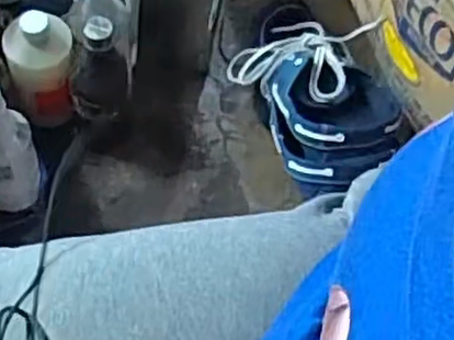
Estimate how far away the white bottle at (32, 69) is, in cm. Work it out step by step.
Opposite edges: (37, 9), (37, 126)
Physical size: about 13.1 cm
Apparent size = 126 - 9 = 117 px
Focal length: about 740 px
Depth = focal length * physical size / apparent size = 740 * 13.1 / 117 = 82.9 cm
